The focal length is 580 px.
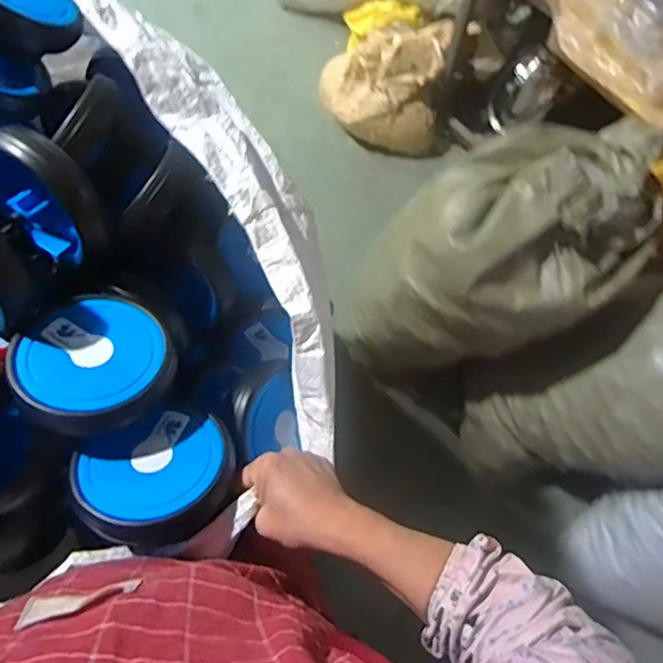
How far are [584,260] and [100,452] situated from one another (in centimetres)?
81.0

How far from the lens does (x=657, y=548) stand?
3.717 feet

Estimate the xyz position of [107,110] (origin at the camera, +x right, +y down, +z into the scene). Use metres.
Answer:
(-0.208, -0.204, 0.539)

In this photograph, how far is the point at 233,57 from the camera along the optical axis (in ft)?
6.604

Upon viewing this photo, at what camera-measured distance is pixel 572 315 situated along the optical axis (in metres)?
0.998

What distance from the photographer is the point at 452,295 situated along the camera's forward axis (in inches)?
38.39

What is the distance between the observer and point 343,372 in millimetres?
1440

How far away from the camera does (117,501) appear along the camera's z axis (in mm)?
461

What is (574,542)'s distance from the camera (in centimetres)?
130.3

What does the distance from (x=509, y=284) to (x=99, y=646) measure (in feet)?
2.683

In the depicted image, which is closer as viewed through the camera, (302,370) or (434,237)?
(302,370)

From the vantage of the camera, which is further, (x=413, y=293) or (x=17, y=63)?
(x=413, y=293)

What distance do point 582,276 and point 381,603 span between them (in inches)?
23.58

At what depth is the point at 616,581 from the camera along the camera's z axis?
1201 millimetres

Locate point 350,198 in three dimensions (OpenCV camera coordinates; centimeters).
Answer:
(6.0, -41.2, 181.1)

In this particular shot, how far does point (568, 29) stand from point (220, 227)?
0.925m

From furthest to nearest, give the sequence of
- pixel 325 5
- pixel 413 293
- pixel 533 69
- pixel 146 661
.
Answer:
pixel 325 5 > pixel 533 69 > pixel 413 293 > pixel 146 661

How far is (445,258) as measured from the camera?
0.959m

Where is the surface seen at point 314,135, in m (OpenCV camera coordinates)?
(-0.052, -0.584, 1.731)

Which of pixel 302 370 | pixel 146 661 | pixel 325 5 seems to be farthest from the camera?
pixel 325 5

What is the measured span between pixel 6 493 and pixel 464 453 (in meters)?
1.079

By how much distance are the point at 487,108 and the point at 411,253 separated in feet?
2.701

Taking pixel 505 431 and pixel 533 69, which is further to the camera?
pixel 533 69
